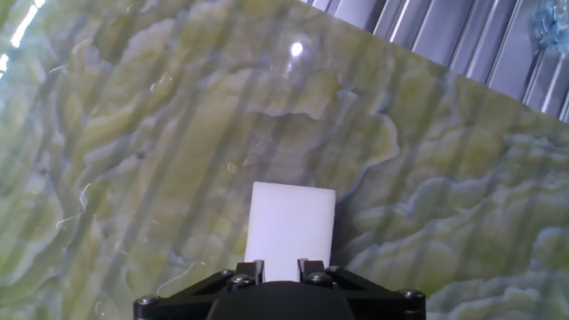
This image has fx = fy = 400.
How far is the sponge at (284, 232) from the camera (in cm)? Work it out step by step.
Physical size ≈ 6.9 cm
Opposite edges: (247, 229), (332, 238)
Size in pixels = √((332 − 247)² + (238 − 229)²) = 85 px
Depth = focal length × physical size ÷ size in pixels = 400 × 6.9 ÷ 85 = 32.5 cm
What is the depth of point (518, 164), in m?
0.37
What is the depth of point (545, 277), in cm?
36.6
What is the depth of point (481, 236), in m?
0.36
